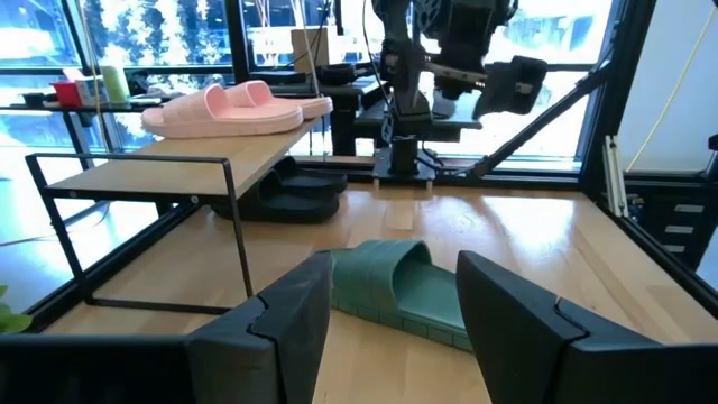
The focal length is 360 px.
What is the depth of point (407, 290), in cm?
39.4
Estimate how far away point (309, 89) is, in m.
1.052
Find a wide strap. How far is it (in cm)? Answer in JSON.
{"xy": [365, 264], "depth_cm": 38.4}
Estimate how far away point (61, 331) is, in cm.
37.8
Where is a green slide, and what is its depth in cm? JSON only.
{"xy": [395, 291], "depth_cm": 38.9}
